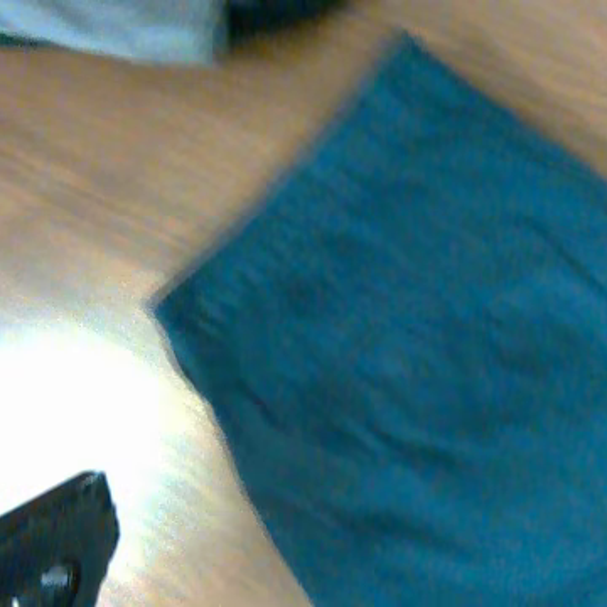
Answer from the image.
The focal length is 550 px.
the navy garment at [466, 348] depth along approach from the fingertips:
7.3 in
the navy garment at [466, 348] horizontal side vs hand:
right
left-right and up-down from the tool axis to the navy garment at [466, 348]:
right: 2.0 in; down: 2.9 in
